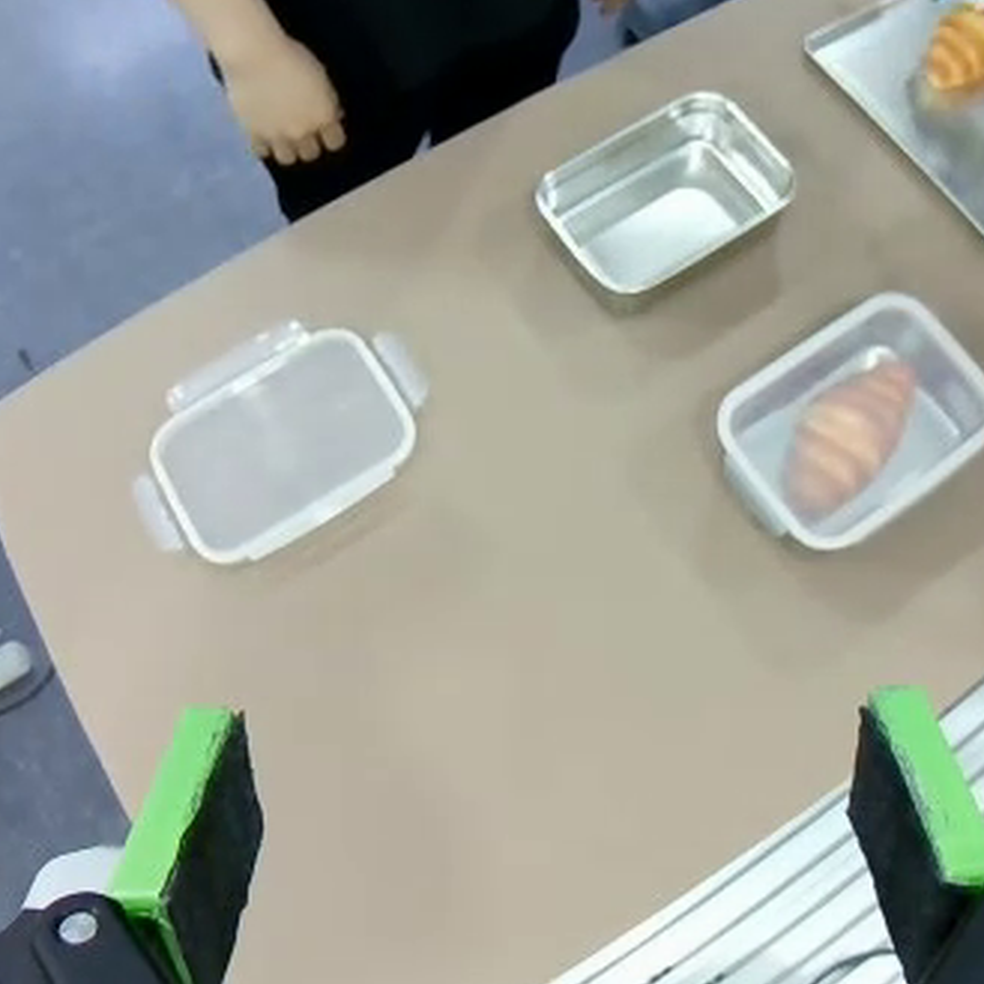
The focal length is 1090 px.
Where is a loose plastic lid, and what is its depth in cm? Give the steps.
Pixel: (282, 477)
Endpoints: (150, 513), (407, 359)
Size in pixels = √((407 - 150)² + (513 - 359)²) = 300 px
True size ≈ 22.6 cm
Distance from the camera = focal length · true size / size in pixels = 1090 · 22.6 / 300 = 82.1 cm
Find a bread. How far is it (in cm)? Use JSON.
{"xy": [961, 52], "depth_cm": 88.7}
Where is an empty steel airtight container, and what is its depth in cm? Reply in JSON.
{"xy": [668, 195], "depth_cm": 87.7}
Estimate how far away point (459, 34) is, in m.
0.922
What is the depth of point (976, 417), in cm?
75.2
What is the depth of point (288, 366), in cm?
81.3
